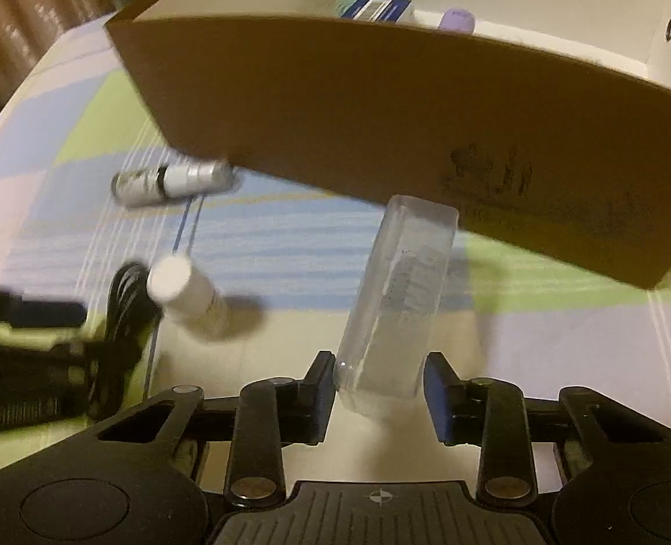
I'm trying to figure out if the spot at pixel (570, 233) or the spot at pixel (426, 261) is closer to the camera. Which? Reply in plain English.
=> Comparing the spot at pixel (570, 233) with the spot at pixel (426, 261), the nearer to the camera is the spot at pixel (426, 261).
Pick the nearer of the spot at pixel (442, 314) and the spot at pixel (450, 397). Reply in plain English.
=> Between the spot at pixel (442, 314) and the spot at pixel (450, 397), the one more in the foreground is the spot at pixel (450, 397).
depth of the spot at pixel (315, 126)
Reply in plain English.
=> The spot at pixel (315, 126) sits 20.7 centimetres from the camera.
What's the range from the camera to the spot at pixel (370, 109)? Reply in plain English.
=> In camera coordinates, the spot at pixel (370, 109) has a depth of 17.9 centimetres.
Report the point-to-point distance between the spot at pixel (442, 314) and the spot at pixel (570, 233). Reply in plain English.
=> The distance separating the spot at pixel (442, 314) and the spot at pixel (570, 233) is roughly 7.4 centimetres.
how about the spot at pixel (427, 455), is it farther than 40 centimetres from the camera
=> Nope
